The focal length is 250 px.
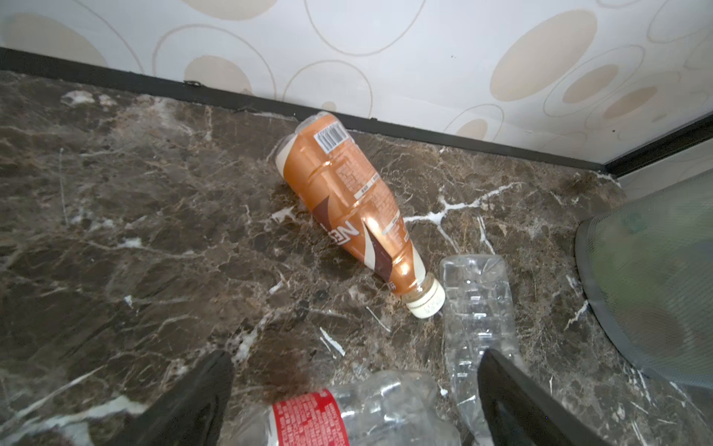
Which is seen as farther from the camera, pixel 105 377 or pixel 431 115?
pixel 431 115

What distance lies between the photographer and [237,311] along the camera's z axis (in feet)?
0.555

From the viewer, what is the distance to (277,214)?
0.203 meters

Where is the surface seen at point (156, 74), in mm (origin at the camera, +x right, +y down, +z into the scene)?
(-177, -124, 223)

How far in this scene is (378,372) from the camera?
0.628 feet

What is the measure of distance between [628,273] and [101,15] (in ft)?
1.814

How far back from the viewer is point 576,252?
13.64 inches

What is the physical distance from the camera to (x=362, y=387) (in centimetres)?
18.0

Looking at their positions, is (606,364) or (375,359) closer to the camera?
(375,359)

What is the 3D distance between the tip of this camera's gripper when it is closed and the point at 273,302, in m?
0.103

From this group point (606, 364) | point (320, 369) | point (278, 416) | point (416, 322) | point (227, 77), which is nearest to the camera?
point (278, 416)

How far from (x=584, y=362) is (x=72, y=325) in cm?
45.0

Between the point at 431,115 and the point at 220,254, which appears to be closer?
the point at 220,254

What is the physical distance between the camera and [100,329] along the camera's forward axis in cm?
14.1

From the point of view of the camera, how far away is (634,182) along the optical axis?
1.697 feet

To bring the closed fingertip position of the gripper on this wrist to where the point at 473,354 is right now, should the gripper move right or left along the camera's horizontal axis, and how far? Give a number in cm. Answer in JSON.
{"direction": "right", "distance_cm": 9.1}

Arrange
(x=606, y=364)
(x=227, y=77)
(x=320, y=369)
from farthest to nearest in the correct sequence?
(x=606, y=364)
(x=227, y=77)
(x=320, y=369)

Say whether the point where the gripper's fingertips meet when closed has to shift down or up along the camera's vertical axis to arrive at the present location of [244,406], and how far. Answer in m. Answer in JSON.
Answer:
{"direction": "down", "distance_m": 0.054}

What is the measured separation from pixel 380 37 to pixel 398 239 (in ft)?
0.597

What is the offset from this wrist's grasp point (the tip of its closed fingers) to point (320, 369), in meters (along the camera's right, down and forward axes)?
(-0.023, 0.046, 0.082)

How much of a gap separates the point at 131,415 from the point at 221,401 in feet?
0.307

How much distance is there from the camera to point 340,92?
278mm

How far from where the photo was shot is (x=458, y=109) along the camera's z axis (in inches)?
13.12

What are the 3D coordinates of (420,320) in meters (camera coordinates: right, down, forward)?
(0.059, 0.081, 0.221)

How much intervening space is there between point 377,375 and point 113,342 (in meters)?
0.168

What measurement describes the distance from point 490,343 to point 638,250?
24.9cm

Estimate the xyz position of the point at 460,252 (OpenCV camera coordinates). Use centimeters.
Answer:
(11.4, 3.0, 26.6)
